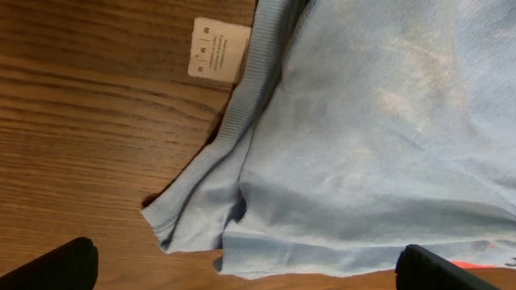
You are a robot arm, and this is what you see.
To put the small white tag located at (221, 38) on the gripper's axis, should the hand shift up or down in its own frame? up
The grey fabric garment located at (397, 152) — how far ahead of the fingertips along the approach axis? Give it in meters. 0.092 meters
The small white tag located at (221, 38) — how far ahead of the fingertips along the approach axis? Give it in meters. 0.073 meters
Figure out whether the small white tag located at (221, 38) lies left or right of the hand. left
